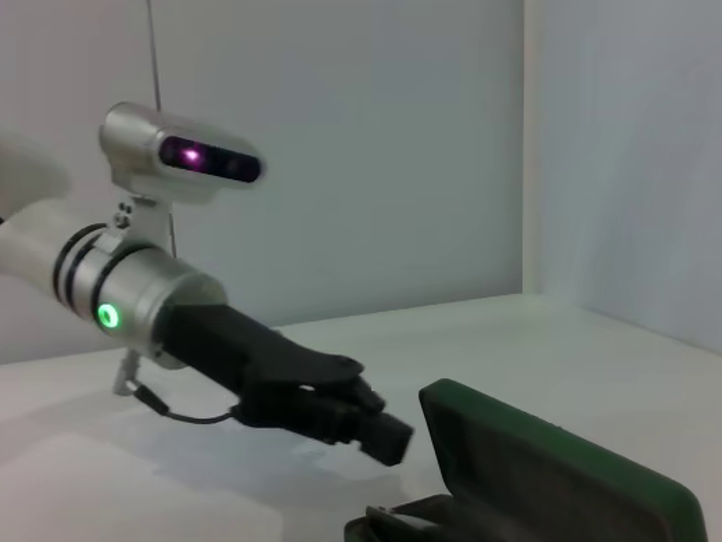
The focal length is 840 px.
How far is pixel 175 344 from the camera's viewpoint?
419mm

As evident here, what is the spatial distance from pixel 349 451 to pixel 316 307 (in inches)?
13.10

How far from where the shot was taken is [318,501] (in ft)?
1.553

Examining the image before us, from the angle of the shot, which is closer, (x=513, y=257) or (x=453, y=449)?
(x=453, y=449)

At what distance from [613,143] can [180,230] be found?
40.8 cm

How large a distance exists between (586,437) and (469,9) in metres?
0.470

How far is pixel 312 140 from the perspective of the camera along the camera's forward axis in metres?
0.811

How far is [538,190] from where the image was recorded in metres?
0.896

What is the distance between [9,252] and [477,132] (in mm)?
543

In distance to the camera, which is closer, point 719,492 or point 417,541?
point 417,541

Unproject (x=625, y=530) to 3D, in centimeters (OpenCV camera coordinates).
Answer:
(9.8, 9.6, 31.0)

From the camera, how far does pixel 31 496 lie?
491 mm

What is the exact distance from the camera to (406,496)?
475 millimetres

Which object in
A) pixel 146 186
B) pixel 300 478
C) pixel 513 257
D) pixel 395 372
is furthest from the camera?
pixel 513 257

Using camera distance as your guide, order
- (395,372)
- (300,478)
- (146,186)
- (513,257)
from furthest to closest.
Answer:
(513,257) → (395,372) → (300,478) → (146,186)

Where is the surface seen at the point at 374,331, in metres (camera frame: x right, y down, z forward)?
(0.013, 0.059, 0.807)

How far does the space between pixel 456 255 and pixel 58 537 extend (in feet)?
1.825

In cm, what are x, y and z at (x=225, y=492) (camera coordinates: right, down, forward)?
(-7.9, 12.9, 48.9)

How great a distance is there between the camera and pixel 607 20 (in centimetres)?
75.4

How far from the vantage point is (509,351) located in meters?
0.734

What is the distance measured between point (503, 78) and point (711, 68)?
0.253m

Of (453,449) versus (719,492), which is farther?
(719,492)

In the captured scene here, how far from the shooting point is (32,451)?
556 mm
